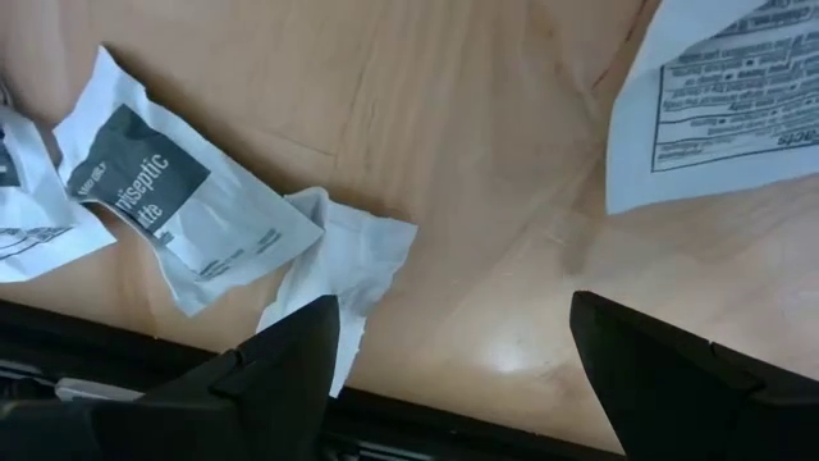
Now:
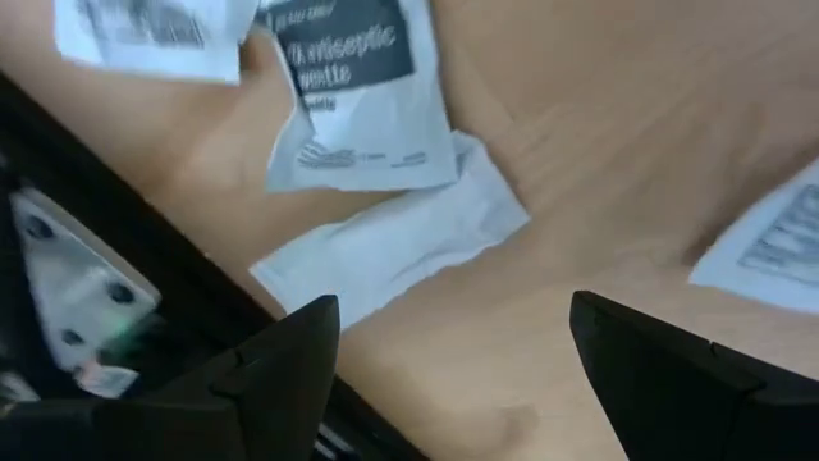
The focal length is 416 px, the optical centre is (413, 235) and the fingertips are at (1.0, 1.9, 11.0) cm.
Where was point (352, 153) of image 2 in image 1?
[218, 262]
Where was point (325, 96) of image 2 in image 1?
[161, 230]
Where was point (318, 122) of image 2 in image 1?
[174, 250]
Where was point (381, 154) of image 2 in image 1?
[239, 250]
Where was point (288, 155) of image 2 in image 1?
[184, 280]
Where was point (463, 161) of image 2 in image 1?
[319, 212]
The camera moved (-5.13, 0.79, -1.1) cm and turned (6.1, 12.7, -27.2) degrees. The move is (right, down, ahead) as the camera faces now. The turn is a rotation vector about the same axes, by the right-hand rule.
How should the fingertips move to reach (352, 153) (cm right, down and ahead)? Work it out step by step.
Same point in image 1: (218, 262)
Lens distortion: small
Corrected for the turn = (218, 262) rotated by (-6.1, -12.7, 27.2) degrees = (94, 183)
Shift in x = 94 - 352 = -258 px
Pixels from centre = 94 - 413 = -319 px
Depth = (focal length * move right - pixels from centre * move ahead) / shift = (416 * (-5.13) - (-319) * (-1.1)) / (-258) = (-2134.08 - 350.9) / (-258) = -2484.98 / (-258) = 9.6 cm
Right of the camera = (x - centre x) * depth / focal length = (352 - 413) * 9.6 / 416 = -1.4 cm
Down from the camera = (y - centre y) * depth / focal length = (153 - 235) * 9.6 / 416 = -1.9 cm
From the fingertips = (right, down, depth) - fingertips = (-1.4, -1.9, 9.6) - (1.0, 1.9, 11.0) = (-2.4, -3.8, -1.4) cm
Is that point where the fingertips would close? no
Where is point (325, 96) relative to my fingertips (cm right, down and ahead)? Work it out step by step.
Same point in image 1: (161, 230)
Lens distortion: small
Corrected for the turn = (161, 230) rotated by (-6.1, -12.7, 27.2) degrees = (47, 118)
Shift in x = 47 - 325 = -278 px
Pixels from centre = 47 - 413 = -366 px
Depth = (focal length * move right - pixels from centre * move ahead) / shift = (416 * (-5.13) - (-366) * (-1.1)) / (-278) = (-2134.08 - 402.6) / (-278) = -2536.68 / (-278) = 9.1 cm
Right of the camera = (x - centre x) * depth / focal length = (325 - 413) * 9.1 / 416 = -1.9 cm
Down from the camera = (y - centre y) * depth / focal length = (96 - 235) * 9.1 / 416 = -3.0 cm
From the fingertips = (right, down, depth) - fingertips = (-1.9, -3.0, 9.1) - (1.0, 1.9, 11.0) = (-2.9, -4.9, -1.9) cm
Is that point where the fingertips would close? no
